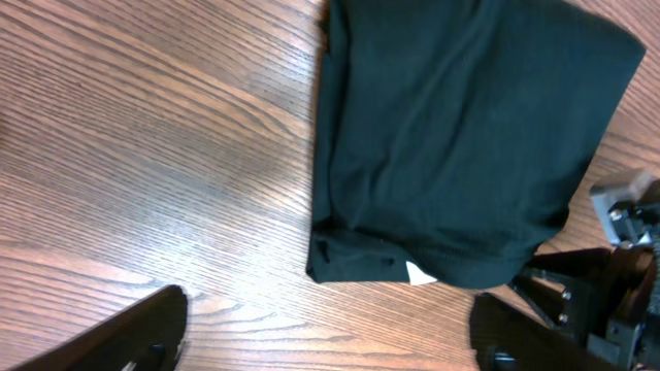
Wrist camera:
Would you say the small white label near (x=420, y=278) is left or right of the gripper?
Right, that's it.
how far to strafe and how far to raise or lower to aim at the black fabric near (x=472, y=87)
[cm]
10.5 cm to the right and 3.0 cm up, then it's aligned.
How much more must the gripper move forward for its fingers to be level with the small white label near (x=420, y=278)? [cm]
16.2 cm more.
